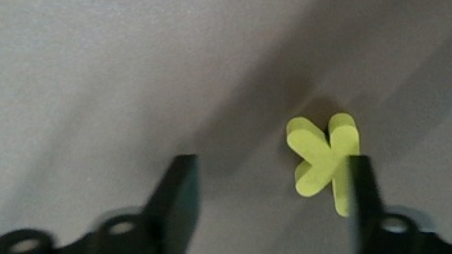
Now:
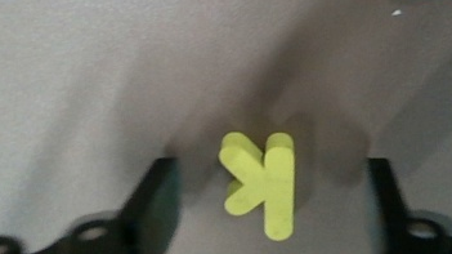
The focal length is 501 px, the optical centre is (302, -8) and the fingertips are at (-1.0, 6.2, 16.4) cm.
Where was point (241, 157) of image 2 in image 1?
[307, 140]
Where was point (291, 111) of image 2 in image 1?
[353, 93]
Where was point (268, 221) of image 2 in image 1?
[338, 198]
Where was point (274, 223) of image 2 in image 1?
[344, 200]
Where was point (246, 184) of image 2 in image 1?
[315, 165]
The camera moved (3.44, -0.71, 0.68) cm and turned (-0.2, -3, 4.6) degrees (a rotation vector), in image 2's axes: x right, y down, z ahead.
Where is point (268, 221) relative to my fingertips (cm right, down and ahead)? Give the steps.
In image 1: (338, 198)
Lens distortion: small
Without the rotation = (338, 198) rotated by (0.2, 3, -4.6) degrees = (381, 193)
Shift in x = 381 - 268 = 113 px
Pixels from centre = 381 - 302 = 79 px
Depth = (focal length * move right - pixels from centre * move ahead) / shift = (501 * 3.44 - 79 * 0.68) / 113 = (1723.44 - 53.72) / 113 = 1669.72 / 113 = 14.8 cm
Right of the camera = (x - centre x) * depth / focal length = (268 - 302) * 14.8 / 501 = -1.0 cm
Down from the camera = (y - centre y) * depth / focal length = (221 - (-8)) * 14.8 / 501 = 6.8 cm
From the fingertips = (right, down, depth) - fingertips = (-1.0, 6.8, 14.8) - (-1.0, 6.2, 16.4) = (0.0, 0.6, -1.6) cm
Between the fingers? yes
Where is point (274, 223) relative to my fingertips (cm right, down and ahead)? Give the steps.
In image 1: (344, 200)
Lens distortion: small
Without the rotation = (344, 200) rotated by (0.2, 3, -4.6) degrees = (387, 194)
Shift in x = 387 - 274 = 113 px
Pixels from centre = 387 - 302 = 85 px
Depth = (focal length * move right - pixels from centre * move ahead) / shift = (501 * 3.44 - 85 * 0.68) / 113 = (1723.44 - 57.8) / 113 = 1665.64 / 113 = 14.7 cm
Right of the camera = (x - centre x) * depth / focal length = (274 - 302) * 14.7 / 501 = -0.8 cm
Down from the camera = (y - centre y) * depth / focal length = (223 - (-8)) * 14.7 / 501 = 6.8 cm
From the fingertips = (right, down, depth) - fingertips = (-0.8, 6.8, 14.7) - (-1.0, 6.2, 16.4) = (0.2, 0.6, -1.7) cm
Between the fingers? yes
